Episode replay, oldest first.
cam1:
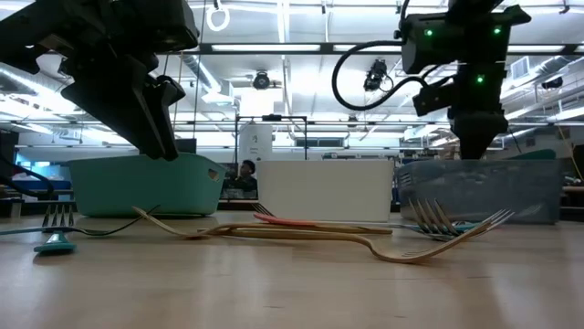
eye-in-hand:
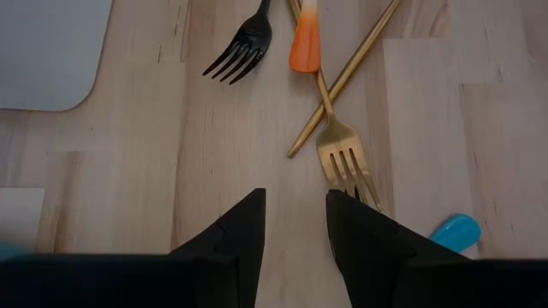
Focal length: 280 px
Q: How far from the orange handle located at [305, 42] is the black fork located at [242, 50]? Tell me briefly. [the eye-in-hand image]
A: Estimated: 4.5 centimeters.
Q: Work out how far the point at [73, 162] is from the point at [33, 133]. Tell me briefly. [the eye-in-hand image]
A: Estimated: 4.0 centimeters.
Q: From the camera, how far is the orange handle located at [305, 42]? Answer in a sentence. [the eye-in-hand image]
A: I'd say 17.6 centimeters.
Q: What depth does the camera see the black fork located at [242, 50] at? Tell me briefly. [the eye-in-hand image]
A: Looks like 19.2 centimeters.
